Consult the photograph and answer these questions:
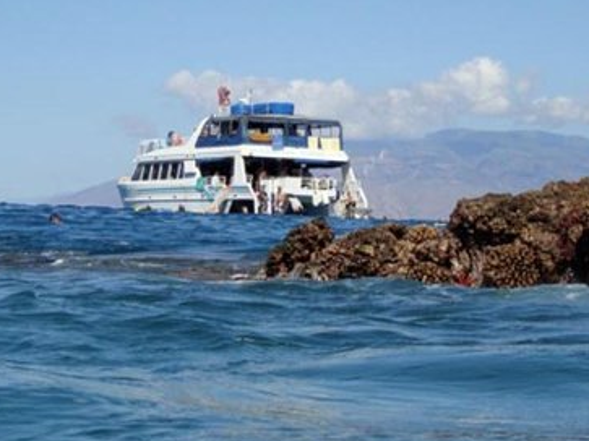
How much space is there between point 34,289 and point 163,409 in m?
7.80

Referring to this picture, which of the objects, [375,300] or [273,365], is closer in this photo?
[273,365]

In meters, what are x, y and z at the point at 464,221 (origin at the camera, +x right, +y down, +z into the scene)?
(2.18, 0.01, 16.02)

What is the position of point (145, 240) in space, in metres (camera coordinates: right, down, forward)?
(-3.22, 0.44, 27.03)

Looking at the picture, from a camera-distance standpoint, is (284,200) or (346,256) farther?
(284,200)

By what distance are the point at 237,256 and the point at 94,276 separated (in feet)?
18.1

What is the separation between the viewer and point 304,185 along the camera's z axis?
58264mm

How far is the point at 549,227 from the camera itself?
51.3 feet

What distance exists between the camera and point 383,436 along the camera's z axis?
19.5 ft

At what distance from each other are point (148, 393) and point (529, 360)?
2.89 metres

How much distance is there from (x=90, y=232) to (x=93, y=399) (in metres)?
23.5

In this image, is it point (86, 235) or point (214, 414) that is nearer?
point (214, 414)

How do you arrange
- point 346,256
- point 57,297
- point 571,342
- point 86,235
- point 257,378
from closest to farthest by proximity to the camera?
point 257,378
point 571,342
point 57,297
point 346,256
point 86,235

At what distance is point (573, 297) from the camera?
1369cm

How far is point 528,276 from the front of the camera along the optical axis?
605 inches

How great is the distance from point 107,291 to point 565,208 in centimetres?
578

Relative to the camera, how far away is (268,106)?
203 ft

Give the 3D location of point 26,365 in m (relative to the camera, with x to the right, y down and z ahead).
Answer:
(-1.78, 0.97, 8.35)

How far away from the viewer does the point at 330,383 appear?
7783mm

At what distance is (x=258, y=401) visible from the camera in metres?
7.02

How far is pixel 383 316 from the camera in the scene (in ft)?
39.6

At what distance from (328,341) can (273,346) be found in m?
0.59

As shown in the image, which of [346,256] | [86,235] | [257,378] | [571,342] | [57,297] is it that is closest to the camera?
[257,378]
